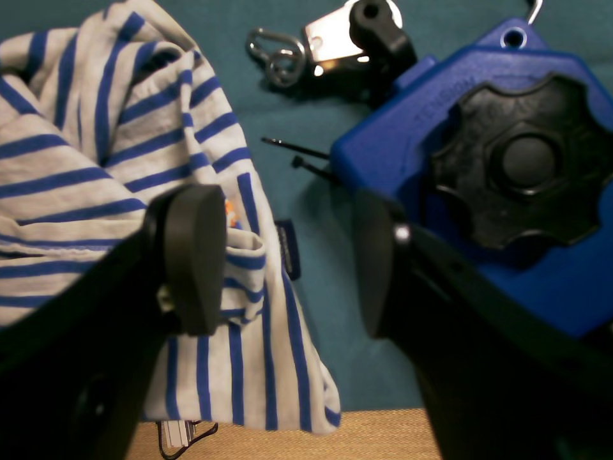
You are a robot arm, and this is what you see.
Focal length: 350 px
<question>the depth at the point at (292, 317)? (in cm) A rough figure will do.</question>
<answer>17</answer>
<question>Range to the point at (594, 46)? (in cm) A rough figure will do.</question>
<answer>18</answer>
<question>I want to know how far the point at (21, 74) is from the camera. (in cm) A rough figure will do.</question>
<answer>15</answer>
<question>What distance is the point at (563, 183) from the camera at? (in cm) A rough figure will do.</question>
<answer>12</answer>
<question>The point at (185, 276) vs the point at (113, 54): is the first one farther from the camera? (Y/N)</question>
<answer>N</answer>
<question>Depth reading at the point at (218, 27)? (in cm) A rough figure will do.</question>
<answer>18</answer>
<question>Roughly how far is the point at (185, 276) from the point at (21, 74) in the actual scene? (in cm) A rough figure will do.</question>
<answer>15</answer>
<question>Could you work out the distance between the point at (563, 183) and the point at (113, 54)? (in cm) A rough figure will do.</question>
<answer>19</answer>
